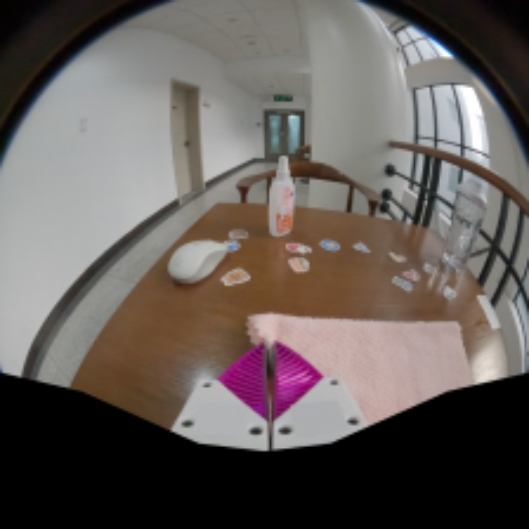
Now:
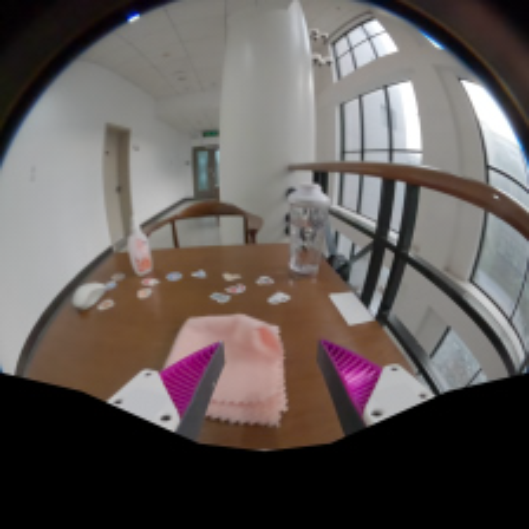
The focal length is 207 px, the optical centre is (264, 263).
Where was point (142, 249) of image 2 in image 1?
[289, 201]
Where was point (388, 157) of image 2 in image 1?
[460, 152]
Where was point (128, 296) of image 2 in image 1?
[272, 266]
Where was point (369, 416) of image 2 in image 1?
on the gripper
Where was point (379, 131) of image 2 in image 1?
[451, 124]
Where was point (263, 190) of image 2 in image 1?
[362, 160]
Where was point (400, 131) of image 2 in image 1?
[470, 130]
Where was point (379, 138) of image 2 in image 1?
[451, 131]
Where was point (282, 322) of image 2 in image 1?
[461, 320]
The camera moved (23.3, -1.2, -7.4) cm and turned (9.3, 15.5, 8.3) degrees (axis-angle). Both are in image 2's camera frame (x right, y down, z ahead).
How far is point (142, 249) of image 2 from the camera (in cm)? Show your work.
Same point in image 1: (289, 201)
Lens distortion: too large to triangulate
Depth by eye ≈ 44.2 cm
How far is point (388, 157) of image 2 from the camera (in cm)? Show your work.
Same point in image 1: (460, 152)
Lens distortion: too large to triangulate
Depth by eye ≈ 341.9 cm
